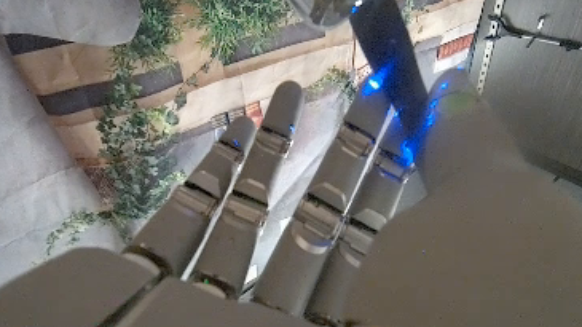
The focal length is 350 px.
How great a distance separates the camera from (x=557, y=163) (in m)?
2.007

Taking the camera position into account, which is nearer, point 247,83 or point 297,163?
point 247,83

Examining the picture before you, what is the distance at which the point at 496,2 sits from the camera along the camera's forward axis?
6.542 feet

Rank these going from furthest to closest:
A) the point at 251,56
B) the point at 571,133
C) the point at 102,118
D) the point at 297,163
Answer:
the point at 571,133, the point at 297,163, the point at 251,56, the point at 102,118

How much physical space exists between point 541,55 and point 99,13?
6.924 feet

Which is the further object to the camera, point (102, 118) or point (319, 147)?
point (319, 147)

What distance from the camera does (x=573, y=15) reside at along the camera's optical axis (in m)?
1.727

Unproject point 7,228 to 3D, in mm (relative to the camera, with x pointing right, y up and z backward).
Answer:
(-424, -92, -526)

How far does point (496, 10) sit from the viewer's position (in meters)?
2.006

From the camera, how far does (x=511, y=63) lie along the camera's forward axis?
6.685ft

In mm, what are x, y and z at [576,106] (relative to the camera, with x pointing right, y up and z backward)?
(1447, 259, -1833)

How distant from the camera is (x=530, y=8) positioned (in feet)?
6.158

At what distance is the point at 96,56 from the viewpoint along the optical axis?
1.656ft

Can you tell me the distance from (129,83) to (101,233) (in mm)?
267

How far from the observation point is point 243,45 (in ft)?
2.024

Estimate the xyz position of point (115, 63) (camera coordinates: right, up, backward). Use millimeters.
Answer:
(-240, 124, -511)

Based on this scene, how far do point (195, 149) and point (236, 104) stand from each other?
0.103m

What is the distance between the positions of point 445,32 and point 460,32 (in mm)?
72

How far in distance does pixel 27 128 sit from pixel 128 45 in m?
0.180

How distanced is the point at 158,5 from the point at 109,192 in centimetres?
27.8

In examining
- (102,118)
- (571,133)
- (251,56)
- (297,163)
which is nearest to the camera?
(102,118)

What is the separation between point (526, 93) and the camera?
2024 millimetres
